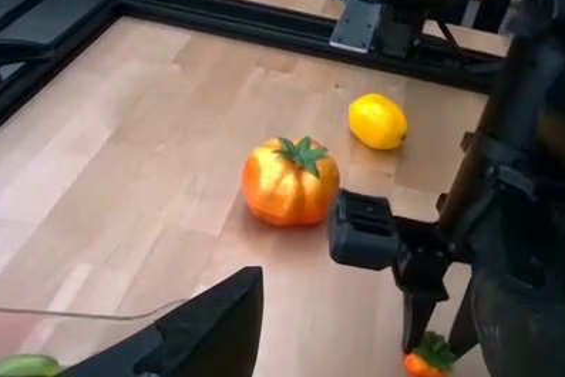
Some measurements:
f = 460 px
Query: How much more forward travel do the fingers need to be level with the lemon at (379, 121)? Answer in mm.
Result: 360 millimeters.
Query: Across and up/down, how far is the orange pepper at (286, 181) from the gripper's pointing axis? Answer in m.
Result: You'd move 0.046 meters to the left and 0.050 meters down.
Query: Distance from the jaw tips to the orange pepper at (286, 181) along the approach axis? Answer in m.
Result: That'd be 0.250 meters.
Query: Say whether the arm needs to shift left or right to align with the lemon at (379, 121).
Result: Right, judging by the image.
